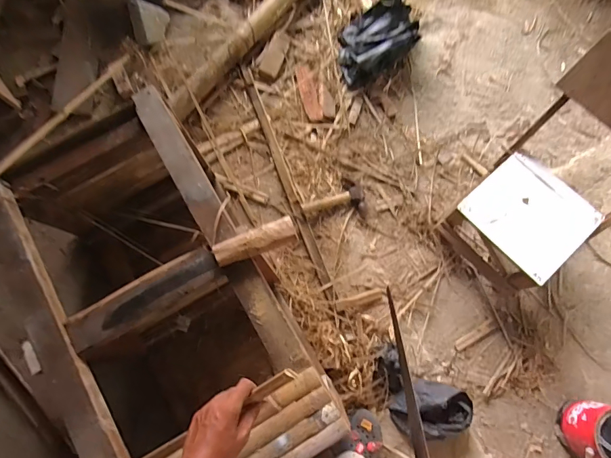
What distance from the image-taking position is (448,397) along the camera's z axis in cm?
104.4

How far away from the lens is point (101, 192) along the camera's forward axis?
1.09 m

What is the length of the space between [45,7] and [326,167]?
3.651 feet

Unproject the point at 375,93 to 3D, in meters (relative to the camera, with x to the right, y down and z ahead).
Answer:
(0.237, -0.457, 1.352)

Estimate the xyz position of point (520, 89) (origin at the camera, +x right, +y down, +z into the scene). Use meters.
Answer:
(0.758, -0.493, 1.407)

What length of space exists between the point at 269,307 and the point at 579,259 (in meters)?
1.06

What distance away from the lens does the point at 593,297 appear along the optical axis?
122.4 centimetres

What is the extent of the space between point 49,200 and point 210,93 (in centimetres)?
61.5

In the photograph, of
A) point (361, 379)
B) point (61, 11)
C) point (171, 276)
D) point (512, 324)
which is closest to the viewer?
point (171, 276)

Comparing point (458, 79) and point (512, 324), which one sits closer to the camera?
point (512, 324)

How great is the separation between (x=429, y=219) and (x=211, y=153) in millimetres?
726

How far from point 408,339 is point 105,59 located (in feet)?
4.53

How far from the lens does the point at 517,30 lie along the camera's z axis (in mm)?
1463

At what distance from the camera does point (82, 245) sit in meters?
1.14

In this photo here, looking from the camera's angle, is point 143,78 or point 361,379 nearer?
point 361,379

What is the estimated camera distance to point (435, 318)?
1.21 meters

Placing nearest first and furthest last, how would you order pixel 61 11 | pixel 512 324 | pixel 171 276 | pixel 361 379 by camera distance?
pixel 171 276 → pixel 361 379 → pixel 512 324 → pixel 61 11

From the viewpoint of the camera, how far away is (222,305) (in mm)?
1148

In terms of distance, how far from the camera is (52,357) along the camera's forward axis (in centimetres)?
72.2

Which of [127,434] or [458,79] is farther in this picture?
[458,79]

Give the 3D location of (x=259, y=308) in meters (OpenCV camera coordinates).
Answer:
(-0.084, 0.144, 0.722)

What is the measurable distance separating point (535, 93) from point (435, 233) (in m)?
0.65

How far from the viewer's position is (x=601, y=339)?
1194 millimetres
